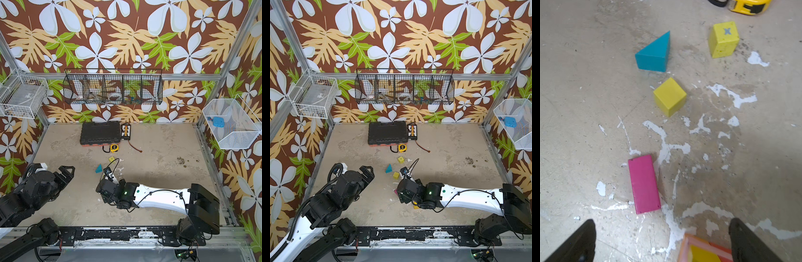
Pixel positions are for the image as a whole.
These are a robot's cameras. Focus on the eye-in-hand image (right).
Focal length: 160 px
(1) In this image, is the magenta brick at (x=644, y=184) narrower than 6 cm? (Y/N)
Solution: Y
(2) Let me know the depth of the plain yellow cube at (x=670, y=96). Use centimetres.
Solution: 19.7 cm
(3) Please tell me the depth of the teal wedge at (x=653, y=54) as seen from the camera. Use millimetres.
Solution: 210 mm
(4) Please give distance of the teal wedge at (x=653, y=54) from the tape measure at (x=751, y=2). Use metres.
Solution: 0.162 m
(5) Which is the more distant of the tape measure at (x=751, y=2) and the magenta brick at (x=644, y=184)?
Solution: The tape measure
